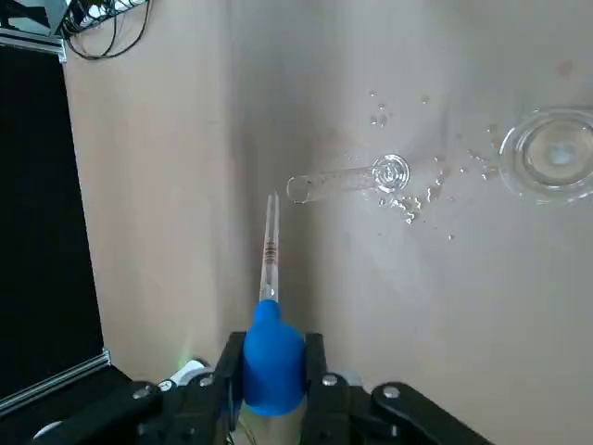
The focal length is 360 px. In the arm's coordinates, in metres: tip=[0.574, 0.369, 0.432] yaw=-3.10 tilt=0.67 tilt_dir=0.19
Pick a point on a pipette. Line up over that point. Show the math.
Pipette: at (271, 246)
Spot straight below the gripper: (487, 210)
Gap right in the picture ~ -0.053 m
Gap up in the picture ~ 0.026 m (measured parallel to the ground, though from here the point appears below the landing spot)
Picture right, in the arm's axes = (cos(yaw), sin(yaw)) = (cos(-3.10), sin(-3.10)) = (-0.999, -0.042)
Picture up, in the arm's axes = (-sin(yaw), cos(yaw)) = (0.042, -0.999)
Move = gap right * picture right + gap up * picture up = -0.053 * (-0.999, -0.042) + 0.026 * (0.042, -0.999) = (0.054, -0.024) m
Target = tip + move = (0.574, 0.369) + (0.054, -0.024) = (0.628, 0.345) m
Distance to move = sqrt(0.054**2 + (-0.024)**2) = 0.059 m
Already lined up (within 0.02 m)? 0.059 >= 0.02, so no
